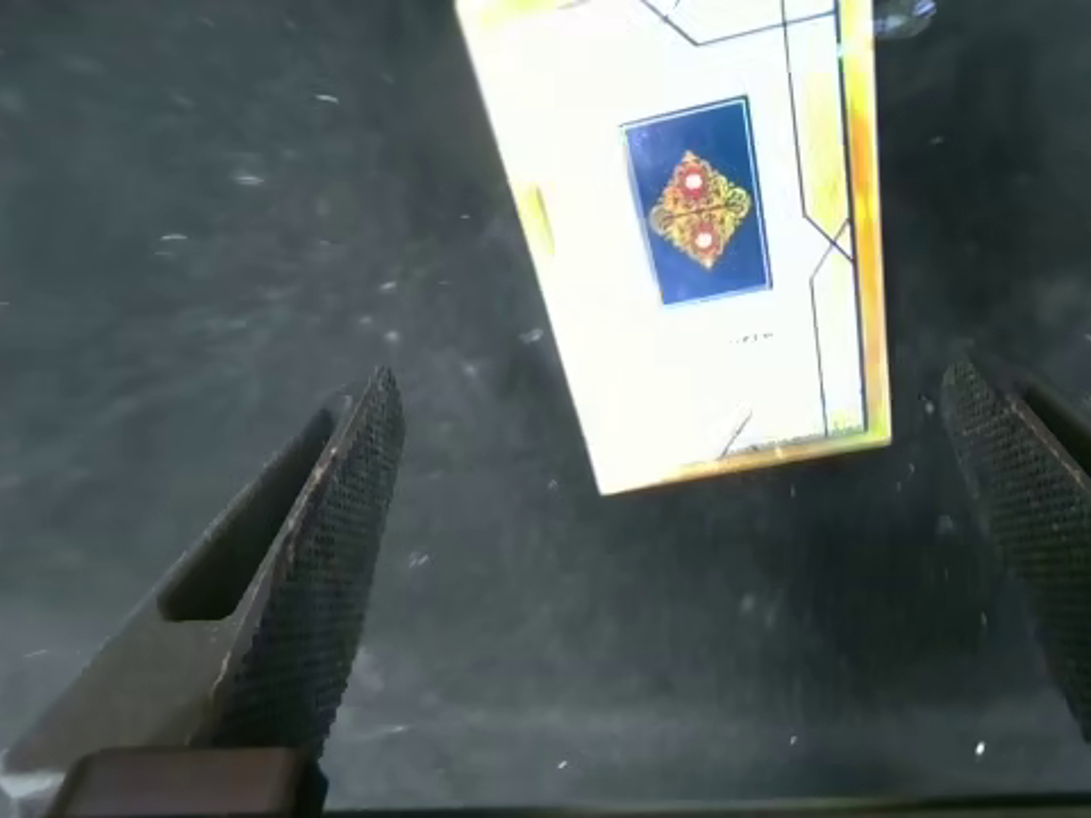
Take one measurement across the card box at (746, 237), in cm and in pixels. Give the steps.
Physical span ≈ 6.1 cm
Edge pixels: (531, 246), (879, 232)
Apparent span = √((879 - 531)² + (246 - 232)²) = 348 px
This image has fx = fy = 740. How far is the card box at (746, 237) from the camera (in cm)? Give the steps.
Distance = focal length × physical span / apparent span = 740 × 6.1 / 348 = 13.0 cm
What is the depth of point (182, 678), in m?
0.067
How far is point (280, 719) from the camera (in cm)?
7.7
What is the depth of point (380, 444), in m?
0.110
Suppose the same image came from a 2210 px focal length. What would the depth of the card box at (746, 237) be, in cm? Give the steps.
Distance = focal length × physical span / apparent span = 2210 × 6.1 / 348 = 38.7 cm
